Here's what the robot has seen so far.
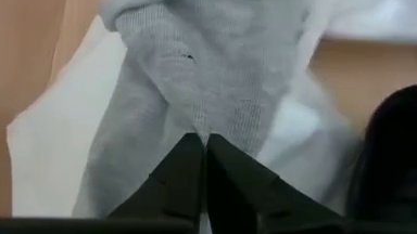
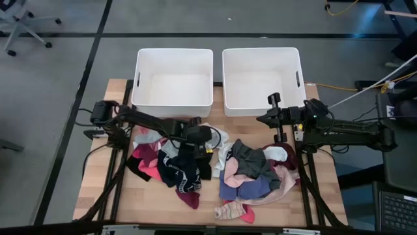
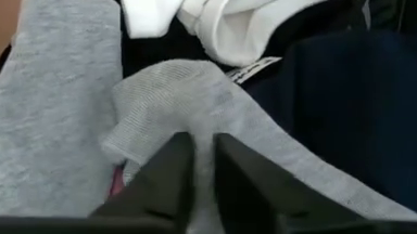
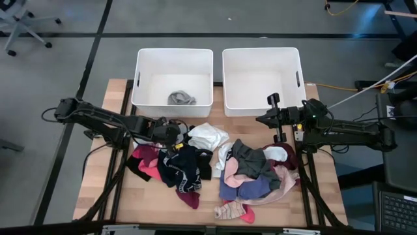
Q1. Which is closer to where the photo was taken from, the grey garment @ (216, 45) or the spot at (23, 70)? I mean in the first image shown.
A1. The grey garment @ (216, 45) is the nearer one.

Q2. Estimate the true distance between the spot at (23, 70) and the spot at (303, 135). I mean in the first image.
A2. It's about 6.3 inches.

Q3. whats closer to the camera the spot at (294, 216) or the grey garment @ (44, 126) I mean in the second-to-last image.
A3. The spot at (294, 216) is closer.

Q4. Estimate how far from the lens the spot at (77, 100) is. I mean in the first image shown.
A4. The depth is 6.9 inches.

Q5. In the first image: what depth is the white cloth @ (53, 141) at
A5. 6.8 inches or so.

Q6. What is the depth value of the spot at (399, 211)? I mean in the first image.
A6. About 5.0 inches from the camera.

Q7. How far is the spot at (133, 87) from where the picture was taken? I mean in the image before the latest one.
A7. Somewhere near 4.9 inches.

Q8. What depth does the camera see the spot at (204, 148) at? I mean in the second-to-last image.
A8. 4.4 inches or so.

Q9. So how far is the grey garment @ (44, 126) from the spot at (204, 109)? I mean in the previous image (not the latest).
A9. About 2.2 inches.

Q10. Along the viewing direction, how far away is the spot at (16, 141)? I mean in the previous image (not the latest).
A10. Its depth is about 4.4 inches.

